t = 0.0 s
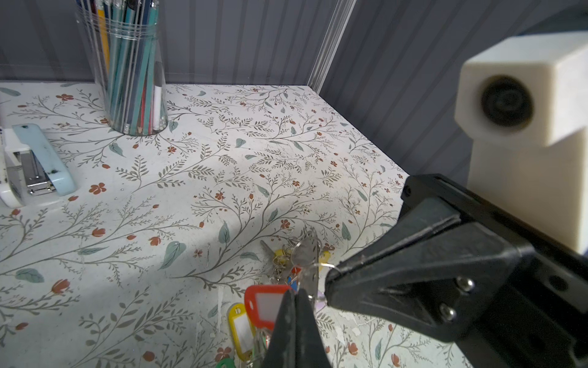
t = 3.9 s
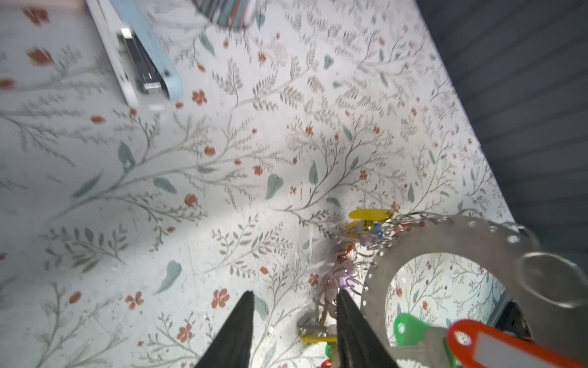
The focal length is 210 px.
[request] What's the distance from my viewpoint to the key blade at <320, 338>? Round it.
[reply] 9 inches
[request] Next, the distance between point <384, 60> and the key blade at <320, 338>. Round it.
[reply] 18 inches
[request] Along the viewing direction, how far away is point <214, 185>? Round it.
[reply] 9 inches
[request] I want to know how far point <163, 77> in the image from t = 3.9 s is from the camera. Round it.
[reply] 8 inches
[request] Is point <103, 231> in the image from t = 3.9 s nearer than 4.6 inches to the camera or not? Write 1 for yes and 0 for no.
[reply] 0
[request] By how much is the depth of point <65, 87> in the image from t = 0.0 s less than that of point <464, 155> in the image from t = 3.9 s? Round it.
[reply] 5 inches
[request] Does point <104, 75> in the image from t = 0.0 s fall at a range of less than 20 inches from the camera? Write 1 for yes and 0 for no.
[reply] 1
